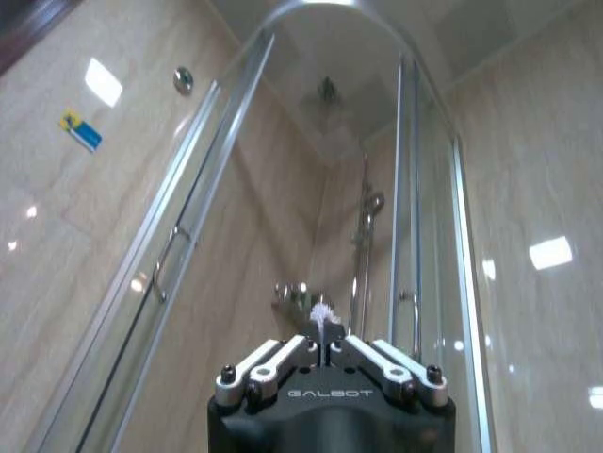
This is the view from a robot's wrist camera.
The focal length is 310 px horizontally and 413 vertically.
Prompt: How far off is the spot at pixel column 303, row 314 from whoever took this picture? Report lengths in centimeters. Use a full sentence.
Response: The camera is separated from the spot at pixel column 303, row 314 by 153.2 cm.

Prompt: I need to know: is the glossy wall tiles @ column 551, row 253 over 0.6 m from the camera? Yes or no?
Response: Yes.

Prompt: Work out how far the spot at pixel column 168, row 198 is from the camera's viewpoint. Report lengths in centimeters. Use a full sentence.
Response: Measured from the camera, the spot at pixel column 168, row 198 is 126.7 cm away.

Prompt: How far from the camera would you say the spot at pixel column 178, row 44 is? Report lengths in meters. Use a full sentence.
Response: In this image, the depth of the spot at pixel column 178, row 44 is roughly 1.506 m.

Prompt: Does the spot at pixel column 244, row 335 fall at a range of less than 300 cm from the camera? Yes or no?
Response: Yes.

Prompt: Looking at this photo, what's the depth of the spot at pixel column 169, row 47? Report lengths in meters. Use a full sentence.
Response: From where the picture was taken, the spot at pixel column 169, row 47 is about 1.461 m away.

